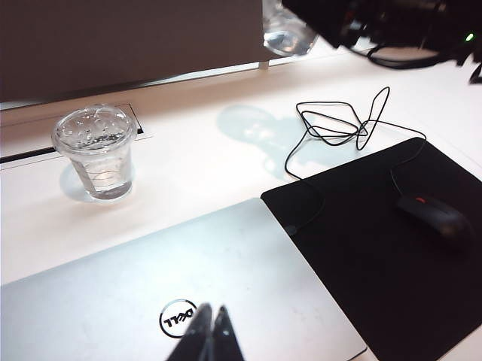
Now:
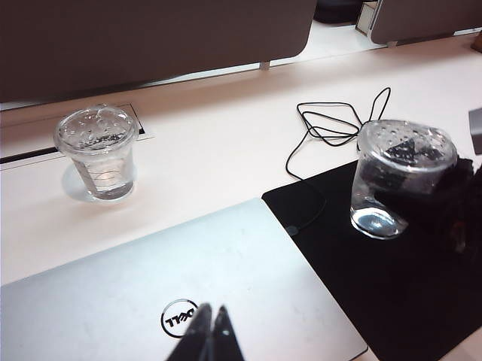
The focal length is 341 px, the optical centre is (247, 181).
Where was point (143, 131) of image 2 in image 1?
[142, 131]
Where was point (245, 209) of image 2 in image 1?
[244, 209]
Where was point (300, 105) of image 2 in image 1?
[299, 105]
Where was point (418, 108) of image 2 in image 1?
[417, 108]
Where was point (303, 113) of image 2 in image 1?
[302, 113]
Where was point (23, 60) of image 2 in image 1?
[22, 60]
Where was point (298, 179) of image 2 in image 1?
[297, 178]
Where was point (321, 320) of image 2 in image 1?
[321, 320]
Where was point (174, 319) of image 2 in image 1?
[172, 319]
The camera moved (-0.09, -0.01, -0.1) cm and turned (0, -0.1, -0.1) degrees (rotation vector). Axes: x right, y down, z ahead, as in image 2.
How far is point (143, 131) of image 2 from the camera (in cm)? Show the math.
In image 1: (142, 131)
Lens distortion: small
With the camera's turn undone = (142, 131) rotated by (0, 0.1, 0.1) degrees = (143, 131)
Parallax in x = 143 − 143 = 0 px, too small to triangulate
Depth by eye ≈ 59.6 cm
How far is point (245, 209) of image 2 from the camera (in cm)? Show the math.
In image 1: (244, 209)
Lens distortion: small
With the camera's turn undone = (244, 209) rotated by (0, 0.1, 0.1) degrees = (245, 209)
Parallax in x = 245 − 245 = 0 px, too small to triangulate
Depth by eye ≈ 46.9 cm
